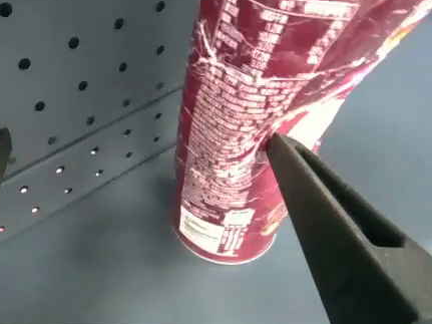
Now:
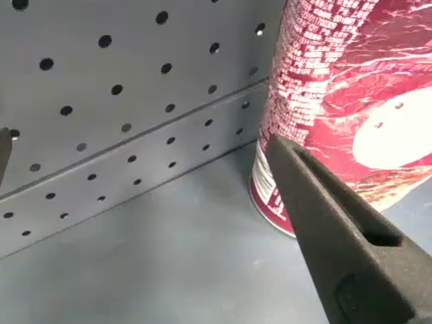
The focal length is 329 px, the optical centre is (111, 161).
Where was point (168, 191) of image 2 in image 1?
[129, 179]
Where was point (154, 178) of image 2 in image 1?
[116, 168]
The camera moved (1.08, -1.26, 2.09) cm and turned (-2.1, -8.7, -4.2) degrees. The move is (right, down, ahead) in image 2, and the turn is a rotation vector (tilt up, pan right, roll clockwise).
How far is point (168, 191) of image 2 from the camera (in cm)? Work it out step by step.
In image 1: (129, 179)
Lens distortion: small
With the camera's turn undone = (129, 179) rotated by (2.1, 8.7, 4.2) degrees = (179, 170)
Parallax in y = 170 - 191 = -21 px
Pixels from centre = 170 - 161 = 9 px
Depth = (focal length * move down - pixels from centre * move ahead) / parallax = (329 * (-1.26) - 9 * 2.09) / (-21) = (-414.54 - 18.81) / (-21) = -433.35 / (-21) = 20.6 cm
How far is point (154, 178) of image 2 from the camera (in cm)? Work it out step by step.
In image 1: (116, 168)
Lens distortion: small
With the camera's turn undone = (116, 168) rotated by (2.1, 8.7, 4.2) degrees = (166, 158)
Parallax in y = 158 - 178 = -20 px
Pixels from centre = 158 - 161 = -3 px
Depth = (focal length * move down - pixels from centre * move ahead) / parallax = (329 * (-1.26) - (-3) * 2.09) / (-20) = (-414.54 - (-6.27)) / (-20) = -408.27 / (-20) = 20.4 cm
